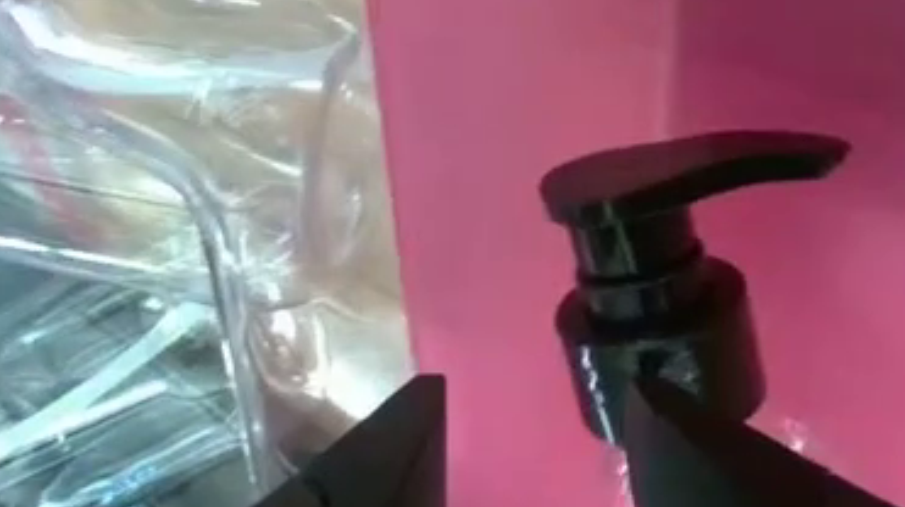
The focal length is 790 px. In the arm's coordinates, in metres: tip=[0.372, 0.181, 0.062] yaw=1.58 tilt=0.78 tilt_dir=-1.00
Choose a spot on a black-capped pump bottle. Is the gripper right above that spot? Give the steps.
Black-capped pump bottle: pixel (674, 296)
Spot straight below the gripper: (727, 219)
Error right in the image: about 0.008 m (as if seen from straight overhead; perspective puts the point's pixel left of the landing spot)
Error up in the image: about 0.016 m (as if seen from straight overhead; perspective puts the point's pixel below the landing spot)
Image right, in the arm's axes = (cos(yaw), sin(yaw)) = (cos(1.58), sin(1.58)) = (-0.009, 1.000)
Image up, in the arm's axes = (-sin(yaw), cos(yaw)) = (-1.000, -0.009)
Move = error right * image right + error up * image up = 0.008 * (-0.009, 1.000) + 0.016 * (-1.000, -0.009) = (-0.016, 0.008) m
New position = tip + move = (0.372, 0.181) + (-0.016, 0.008) = (0.356, 0.189) m
Length of the move = sqrt((-0.016)^2 + 0.008^2) = 0.018 m
Lined up (within 0.02 m)? 0.018 < 0.02, so yes
